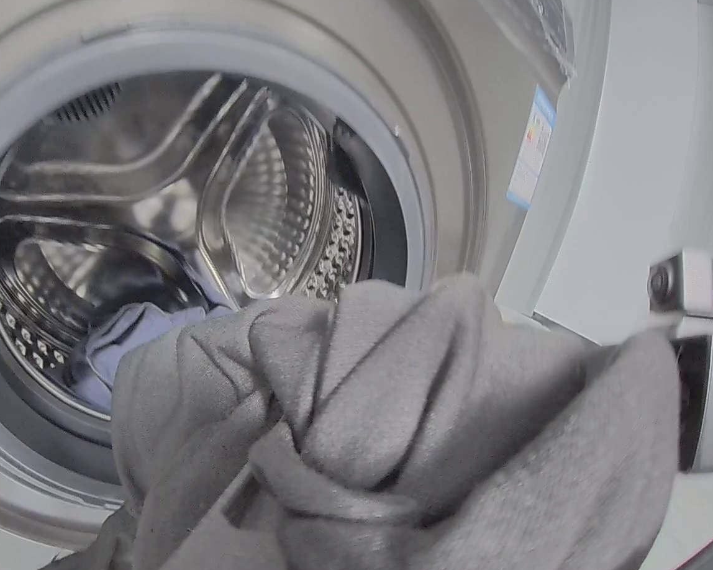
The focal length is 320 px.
Query: Where along the depth axis is the point at (176,54), counting from the camera? Report lengths in inches. Tell me briefly.
Result: That's 3.8 inches.
Query: Depth to the point at (421,271), please. Report lengths in inches. Tell me briefly.
Result: 9.7 inches from the camera.
Query: What's the depth to the point at (505,239)? Report lengths in inches. Tell me briefly.
Result: It's roughly 12.1 inches from the lens.
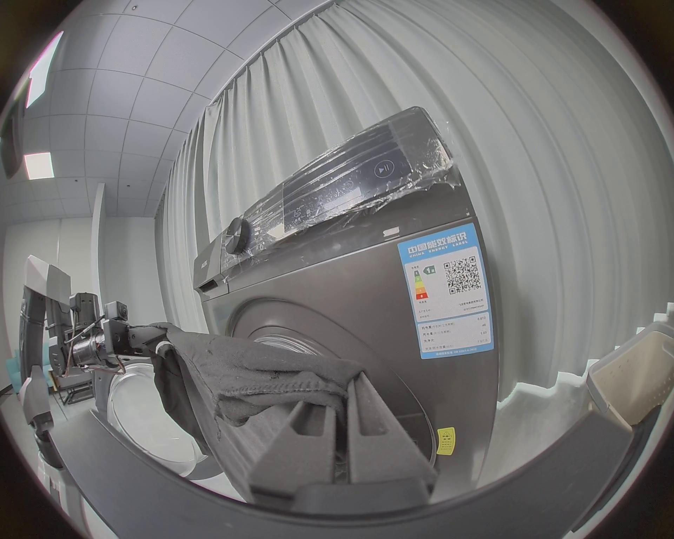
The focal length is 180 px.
Query: Where along the depth axis is the point at (351,118), counting from the camera? Report lengths in inches. Tell me briefly.
Result: That's 28.4 inches.
Query: Depth to the point at (368,253), please. Report lengths in inches. Tell me briefly.
Result: 6.6 inches from the camera.
Query: What's the depth to the point at (425,274)? Report lengths in inches. Tell me briefly.
Result: It's roughly 5.7 inches from the lens.
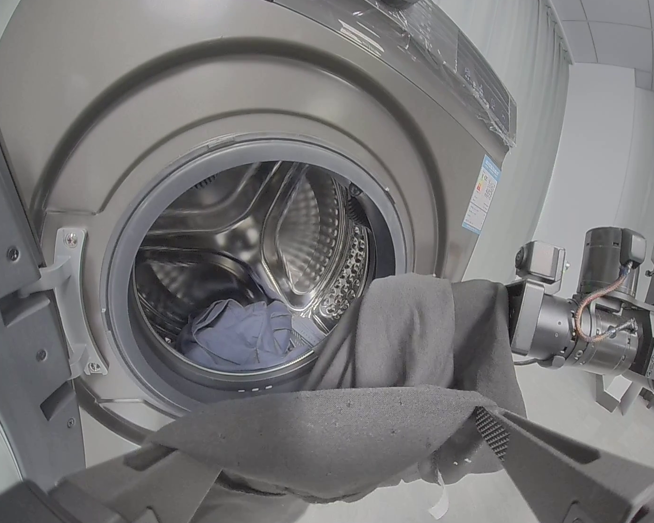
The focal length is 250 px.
Query: Where along the depth axis is the point at (420,309), counting from the camera? Report lengths in inches. Tell me briefly.
Result: That's 6.8 inches.
Query: Depth to the point at (422,105), please. Report lengths in inches. Tell me briefly.
Result: 8.5 inches from the camera.
Query: What's the depth to the point at (539,320)? Report lengths in inches. Tell me briefly.
Result: It's roughly 5.3 inches from the lens.
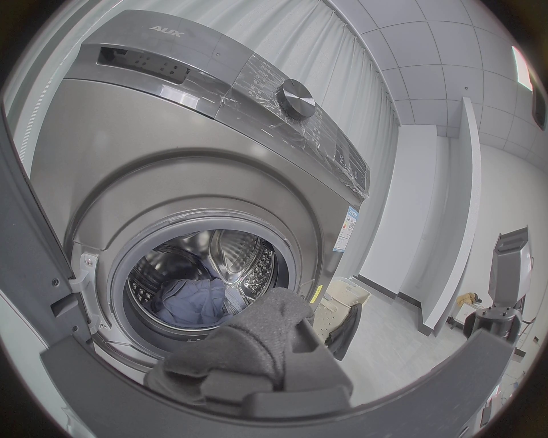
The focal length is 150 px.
Query: Where along the depth axis is the point at (374,183), counting from the camera? Report lengths in inches. Tell me briefly.
Result: That's 63.5 inches.
Query: Depth to the drum at pixel (228,263), please. Report lengths in inches. Tell me briefly.
Result: 21.3 inches from the camera.
Query: What's the depth to the point at (197,108)? Report lengths in inches. Tell me briefly.
Result: It's roughly 4.6 inches from the lens.
